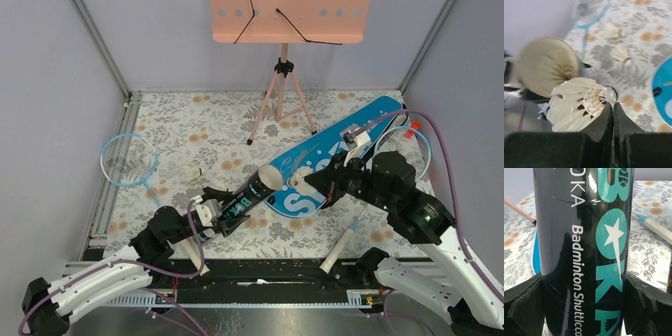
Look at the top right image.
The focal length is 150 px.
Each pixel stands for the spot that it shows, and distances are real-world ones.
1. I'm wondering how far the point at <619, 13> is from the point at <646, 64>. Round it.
28 centimetres
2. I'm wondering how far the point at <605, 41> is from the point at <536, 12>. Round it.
36 centimetres
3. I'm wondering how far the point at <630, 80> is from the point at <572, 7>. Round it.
55 centimetres
